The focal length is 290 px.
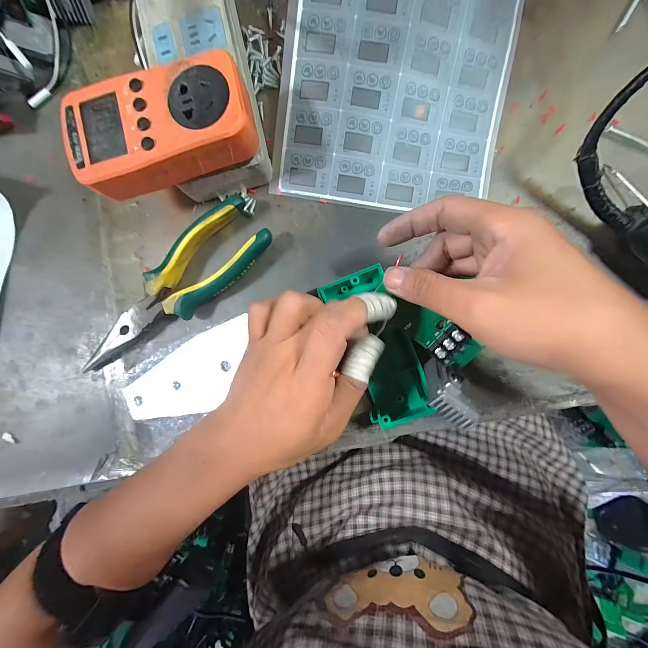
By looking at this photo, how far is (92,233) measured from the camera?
0.26 metres

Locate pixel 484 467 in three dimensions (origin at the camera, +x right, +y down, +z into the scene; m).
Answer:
(0.192, 0.171, 0.346)

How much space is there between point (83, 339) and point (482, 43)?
0.42 metres

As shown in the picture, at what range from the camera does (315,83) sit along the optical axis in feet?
0.75

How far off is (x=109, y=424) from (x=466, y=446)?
0.38m

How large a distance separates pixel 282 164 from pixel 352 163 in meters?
0.06

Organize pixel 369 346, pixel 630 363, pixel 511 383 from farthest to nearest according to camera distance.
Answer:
pixel 511 383
pixel 369 346
pixel 630 363

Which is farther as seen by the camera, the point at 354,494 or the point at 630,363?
the point at 354,494

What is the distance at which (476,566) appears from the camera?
27.3 cm

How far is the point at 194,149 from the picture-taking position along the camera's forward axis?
19.3cm

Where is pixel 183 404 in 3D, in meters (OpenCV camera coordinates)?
(-0.113, 0.065, 0.233)

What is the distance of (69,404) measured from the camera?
263 millimetres

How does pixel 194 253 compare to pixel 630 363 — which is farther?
pixel 194 253

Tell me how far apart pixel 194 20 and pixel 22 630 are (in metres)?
0.44

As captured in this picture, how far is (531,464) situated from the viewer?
35.6cm

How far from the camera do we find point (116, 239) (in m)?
0.26

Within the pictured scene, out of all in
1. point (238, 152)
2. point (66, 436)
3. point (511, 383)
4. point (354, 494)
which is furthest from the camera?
point (354, 494)

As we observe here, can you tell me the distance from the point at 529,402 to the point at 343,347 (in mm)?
182

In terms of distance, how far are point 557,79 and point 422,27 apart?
127 mm

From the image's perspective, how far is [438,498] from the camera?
11.47 inches

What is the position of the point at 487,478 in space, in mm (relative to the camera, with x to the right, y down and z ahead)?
(194, 183, 344)

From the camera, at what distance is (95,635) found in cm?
18.6

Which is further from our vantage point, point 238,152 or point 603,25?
point 603,25
